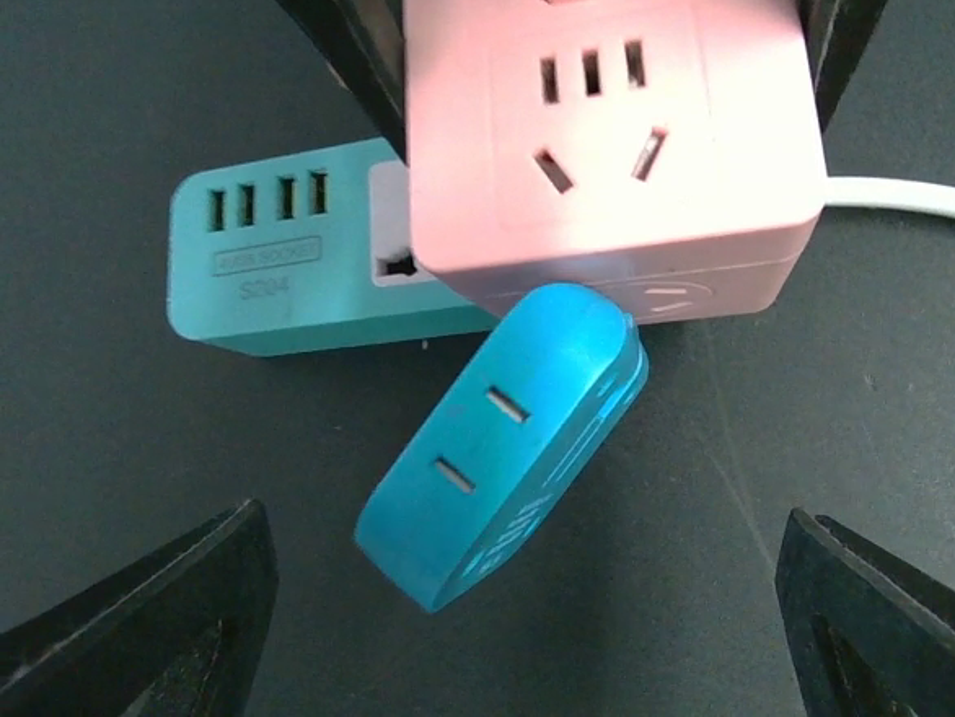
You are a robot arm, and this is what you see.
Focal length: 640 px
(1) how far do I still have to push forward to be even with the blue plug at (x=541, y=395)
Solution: around 0.7cm
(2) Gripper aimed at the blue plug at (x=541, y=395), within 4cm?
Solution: yes
